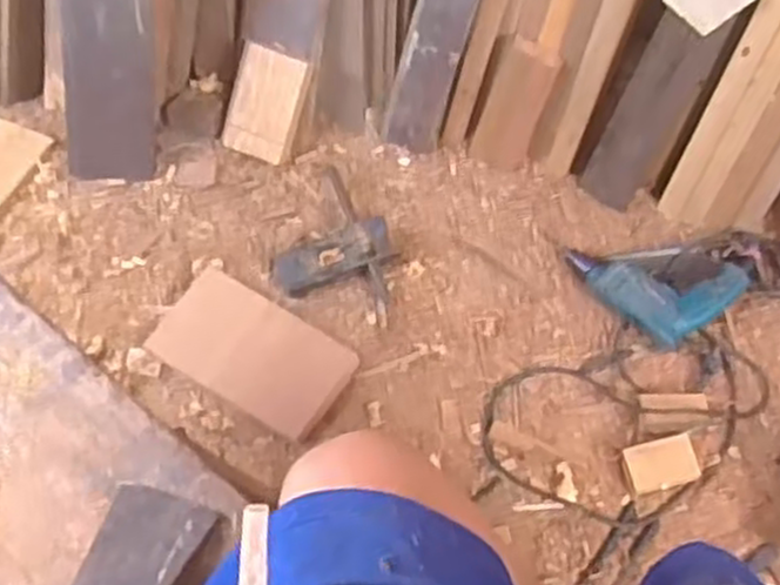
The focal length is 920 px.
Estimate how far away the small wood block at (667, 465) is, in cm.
126.4
